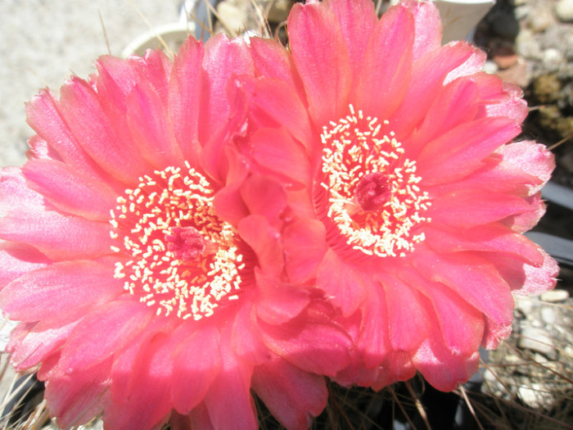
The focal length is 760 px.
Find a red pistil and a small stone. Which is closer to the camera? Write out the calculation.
Red pistil: pixel (185, 243), depth ≈ 18.4 cm
Small stone: pixel (537, 341), depth ≈ 21.3 cm
Depths: 18.4 < 21.3
Closer to the camera: red pistil
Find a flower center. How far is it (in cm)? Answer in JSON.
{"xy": [175, 245], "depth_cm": 18.6}
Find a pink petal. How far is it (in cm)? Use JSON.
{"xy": [186, 97], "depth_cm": 16.6}
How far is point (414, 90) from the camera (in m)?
0.18
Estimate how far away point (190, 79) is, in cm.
16.4
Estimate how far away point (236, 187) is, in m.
0.15
